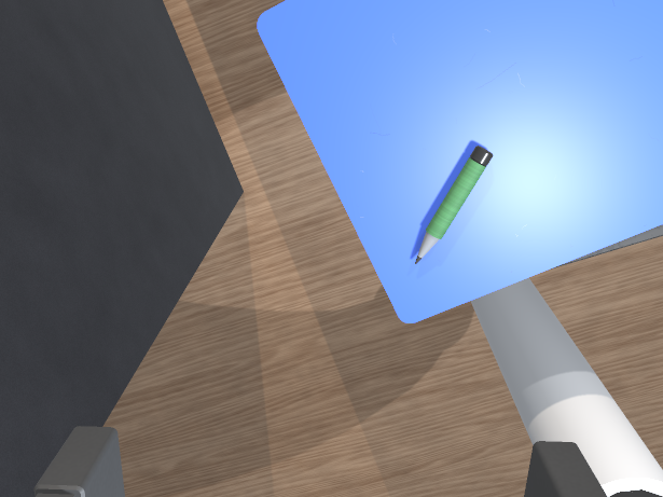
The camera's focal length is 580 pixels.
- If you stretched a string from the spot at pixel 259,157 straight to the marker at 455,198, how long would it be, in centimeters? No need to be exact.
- 70 centimeters
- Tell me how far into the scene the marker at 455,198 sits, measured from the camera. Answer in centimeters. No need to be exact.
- 38 centimeters
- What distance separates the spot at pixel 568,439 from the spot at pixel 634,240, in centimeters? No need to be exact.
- 21 centimeters
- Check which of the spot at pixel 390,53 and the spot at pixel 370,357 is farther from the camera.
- the spot at pixel 370,357
